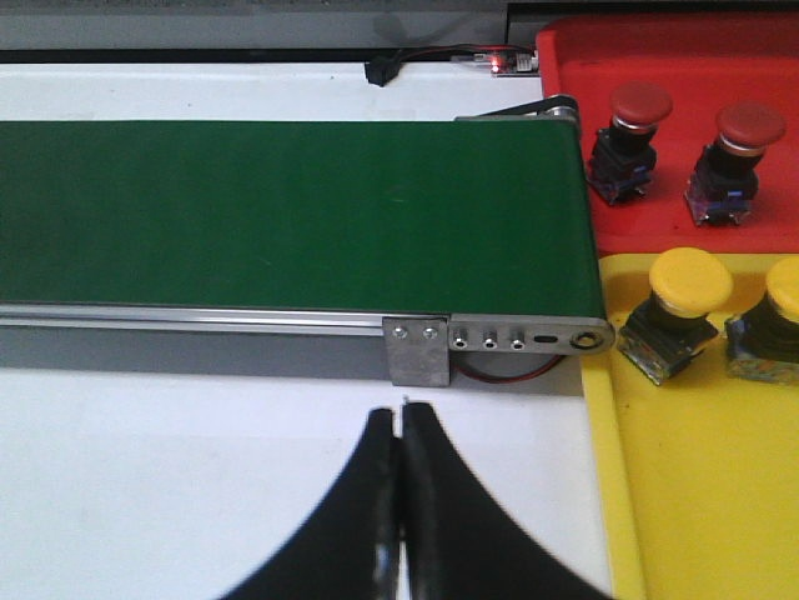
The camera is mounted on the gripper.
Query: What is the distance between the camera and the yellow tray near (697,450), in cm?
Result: 32.4 centimetres
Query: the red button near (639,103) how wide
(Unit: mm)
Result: 36 millimetres
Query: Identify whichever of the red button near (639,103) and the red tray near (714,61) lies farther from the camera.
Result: The red tray
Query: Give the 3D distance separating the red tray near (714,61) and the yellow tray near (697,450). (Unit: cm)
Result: 35.1 centimetres
